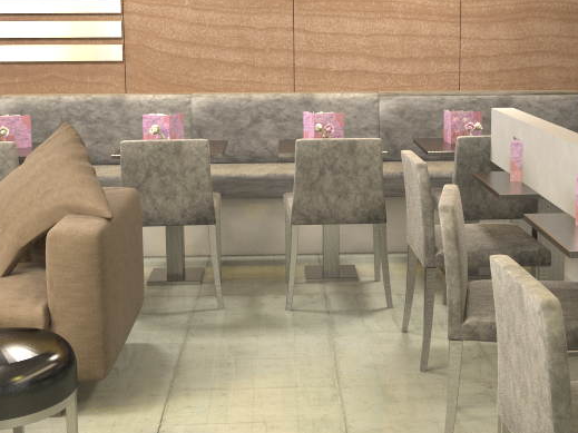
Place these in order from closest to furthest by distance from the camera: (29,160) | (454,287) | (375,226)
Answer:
1. (454,287)
2. (29,160)
3. (375,226)

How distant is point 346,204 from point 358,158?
8.2 inches

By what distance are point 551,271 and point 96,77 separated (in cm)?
301

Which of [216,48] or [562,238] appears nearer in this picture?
[562,238]

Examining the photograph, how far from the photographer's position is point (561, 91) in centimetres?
554

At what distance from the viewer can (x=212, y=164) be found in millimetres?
5557

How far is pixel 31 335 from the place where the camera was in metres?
2.69

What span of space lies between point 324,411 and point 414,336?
0.83 m

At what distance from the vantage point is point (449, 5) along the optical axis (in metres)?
5.58

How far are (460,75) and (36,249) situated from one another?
2959mm

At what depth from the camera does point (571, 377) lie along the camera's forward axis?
138 inches

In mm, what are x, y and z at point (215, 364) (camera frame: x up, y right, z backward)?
(-549, -271, -3723)

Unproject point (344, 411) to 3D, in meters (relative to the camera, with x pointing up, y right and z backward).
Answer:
(-0.64, 0.18, -3.27)

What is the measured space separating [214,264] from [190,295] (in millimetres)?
323

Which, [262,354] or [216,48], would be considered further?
[216,48]

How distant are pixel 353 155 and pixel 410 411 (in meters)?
1.33

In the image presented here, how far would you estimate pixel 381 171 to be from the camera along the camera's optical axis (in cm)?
425

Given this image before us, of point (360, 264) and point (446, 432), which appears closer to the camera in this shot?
point (446, 432)

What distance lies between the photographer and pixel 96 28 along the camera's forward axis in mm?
5577

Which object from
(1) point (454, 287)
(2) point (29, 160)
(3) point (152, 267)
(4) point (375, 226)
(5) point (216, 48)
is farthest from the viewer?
(5) point (216, 48)

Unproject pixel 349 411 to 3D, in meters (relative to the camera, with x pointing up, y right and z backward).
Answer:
(-0.64, 0.20, -3.26)

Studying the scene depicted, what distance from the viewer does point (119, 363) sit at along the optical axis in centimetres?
376

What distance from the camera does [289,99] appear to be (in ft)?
18.1
